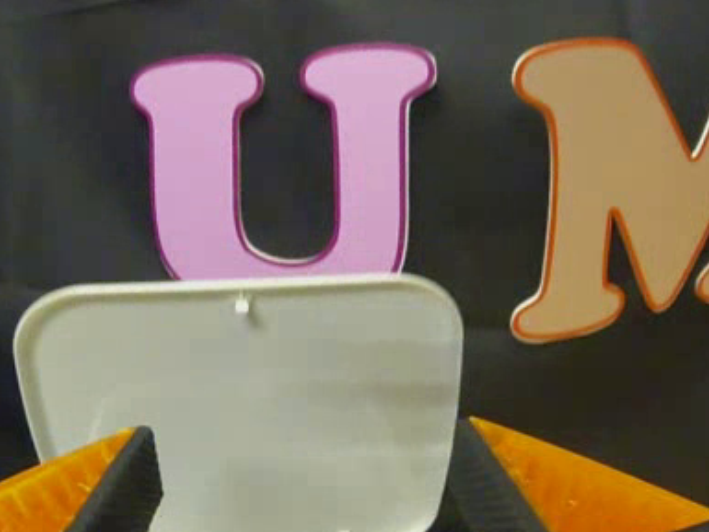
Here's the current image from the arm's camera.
1. Pixel <0, 516> vs pixel <538, 19>, which is nearer the lens?
pixel <0, 516>
2. depth of pixel <647, 173> relative to pixel <192, 339>, how much more
~242 millimeters
3. Compared with pixel <209, 144>, is pixel <400, 492> closer to the camera? (Y/N)
Y
4. Tell me the distance from the viewpoint to pixel <499, 118>.
~478 millimeters
